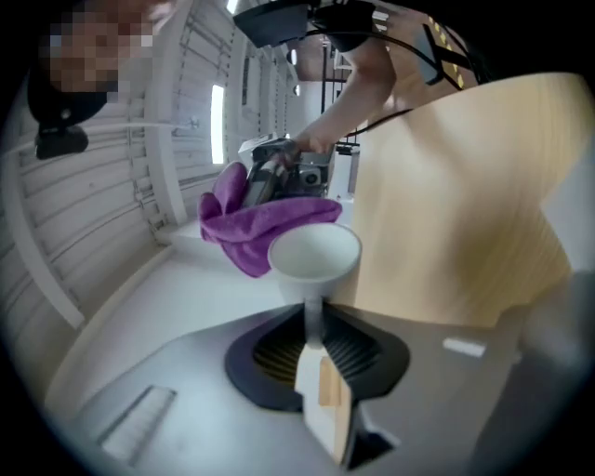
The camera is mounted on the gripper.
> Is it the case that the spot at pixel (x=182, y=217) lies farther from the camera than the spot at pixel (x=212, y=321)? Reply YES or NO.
YES
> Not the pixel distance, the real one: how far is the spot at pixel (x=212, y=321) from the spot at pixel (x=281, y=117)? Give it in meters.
Best guess: 5.76 m.
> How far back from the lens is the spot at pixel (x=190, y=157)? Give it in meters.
1.59 m, roughly.
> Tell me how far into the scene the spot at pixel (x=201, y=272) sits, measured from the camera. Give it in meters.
Somewhere near 1.06 m.
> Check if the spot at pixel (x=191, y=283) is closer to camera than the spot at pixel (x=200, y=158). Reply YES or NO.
YES
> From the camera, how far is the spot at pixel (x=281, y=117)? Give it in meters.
Estimated at 4.00 m.
